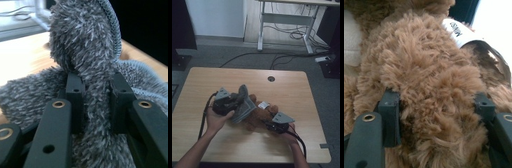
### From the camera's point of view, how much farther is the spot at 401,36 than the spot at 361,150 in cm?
4.7 cm.

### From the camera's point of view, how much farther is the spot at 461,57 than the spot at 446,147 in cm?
2.2 cm.

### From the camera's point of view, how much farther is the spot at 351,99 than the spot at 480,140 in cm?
5.8 cm.

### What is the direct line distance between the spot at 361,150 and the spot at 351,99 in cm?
9.8 cm.

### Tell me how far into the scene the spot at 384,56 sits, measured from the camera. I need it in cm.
9.1 cm.

